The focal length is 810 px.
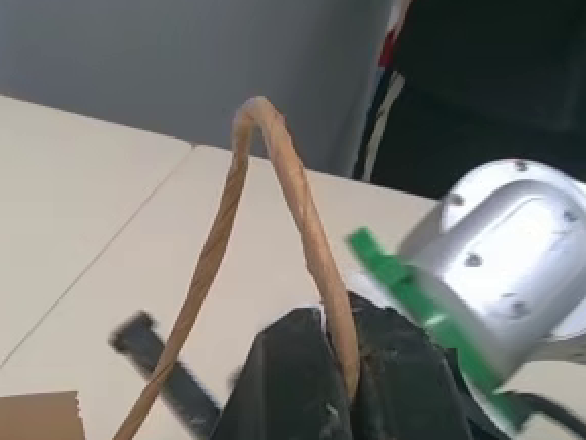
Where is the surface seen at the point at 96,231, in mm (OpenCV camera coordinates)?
(-135, 8, 556)

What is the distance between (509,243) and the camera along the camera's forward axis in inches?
9.59

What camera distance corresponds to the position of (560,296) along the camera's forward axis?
245 millimetres

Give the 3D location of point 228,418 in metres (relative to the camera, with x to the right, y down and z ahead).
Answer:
(-0.006, 0.018, 0.071)

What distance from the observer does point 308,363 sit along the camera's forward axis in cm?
7.3

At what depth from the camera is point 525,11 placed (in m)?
0.922

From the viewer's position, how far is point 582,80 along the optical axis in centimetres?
91.9

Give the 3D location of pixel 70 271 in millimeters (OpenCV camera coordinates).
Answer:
(-139, 33, 501)

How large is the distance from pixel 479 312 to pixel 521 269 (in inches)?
0.79

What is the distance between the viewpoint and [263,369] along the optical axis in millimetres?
73

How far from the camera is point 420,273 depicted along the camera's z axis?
23.9cm

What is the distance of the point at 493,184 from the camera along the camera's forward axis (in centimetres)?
26.0

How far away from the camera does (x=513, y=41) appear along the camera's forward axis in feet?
3.050
